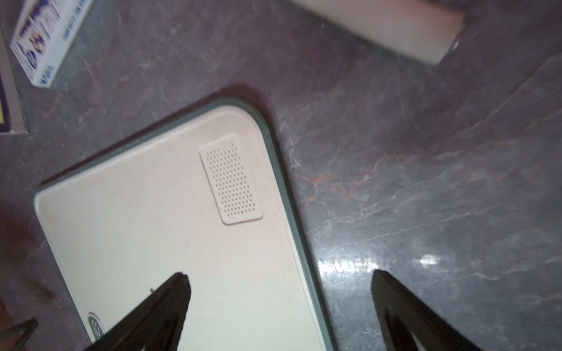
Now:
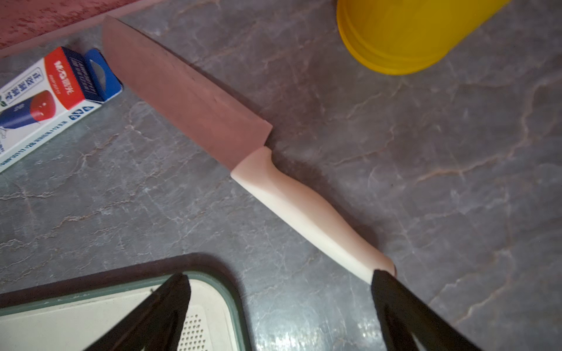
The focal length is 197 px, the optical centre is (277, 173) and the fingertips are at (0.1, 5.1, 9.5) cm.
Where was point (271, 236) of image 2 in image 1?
[300, 48]
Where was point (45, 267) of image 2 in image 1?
[115, 127]
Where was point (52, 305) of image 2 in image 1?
[124, 151]
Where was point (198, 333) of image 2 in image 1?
[239, 165]
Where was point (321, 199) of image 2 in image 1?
out of view
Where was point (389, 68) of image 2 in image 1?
out of view
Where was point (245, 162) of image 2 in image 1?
out of view
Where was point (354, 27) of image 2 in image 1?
out of view
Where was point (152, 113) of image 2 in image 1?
out of view
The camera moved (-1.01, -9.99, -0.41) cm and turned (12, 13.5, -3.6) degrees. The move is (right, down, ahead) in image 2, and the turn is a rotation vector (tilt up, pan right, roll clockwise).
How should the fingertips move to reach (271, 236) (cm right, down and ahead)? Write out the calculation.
In image 1: (300, 48)
Lens distortion: small, but non-square pixels can throw off triangulation
Depth by eye ≈ 16.0 cm
Right of the camera ≈ -0.4 cm
Down from the camera ≈ 4.7 cm
Offset = (right, down, depth) - fingertips = (-0.4, 4.7, 16.0) - (0.1, 5.1, 9.5) = (-0.5, -0.4, 6.5) cm
Between the fingers? no
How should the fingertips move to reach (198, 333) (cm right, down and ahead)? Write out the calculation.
In image 1: (239, 165)
Lens distortion: small, but non-square pixels can throw off triangulation
Depth by eye ≈ 16.0 cm
Right of the camera ≈ -6.4 cm
Down from the camera ≈ 12.2 cm
Offset = (right, down, depth) - fingertips = (-6.4, 12.2, 16.0) - (0.1, 5.1, 9.5) = (-6.5, 7.1, 6.5) cm
Between the fingers? no
